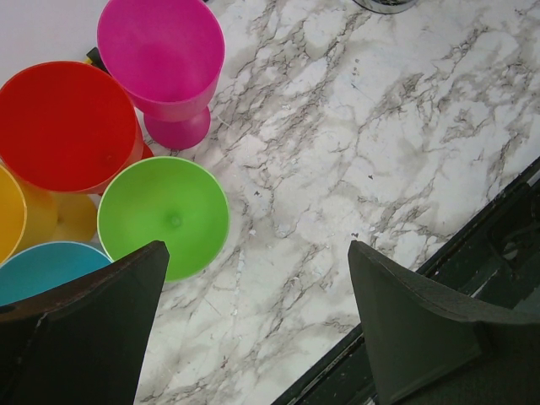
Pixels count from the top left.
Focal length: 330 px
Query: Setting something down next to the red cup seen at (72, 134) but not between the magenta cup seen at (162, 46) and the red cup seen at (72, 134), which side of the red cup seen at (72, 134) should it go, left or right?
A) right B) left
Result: B)
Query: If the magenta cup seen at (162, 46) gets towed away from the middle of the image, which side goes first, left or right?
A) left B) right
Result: A)
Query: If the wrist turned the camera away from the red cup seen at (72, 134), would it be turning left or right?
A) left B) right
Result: B)
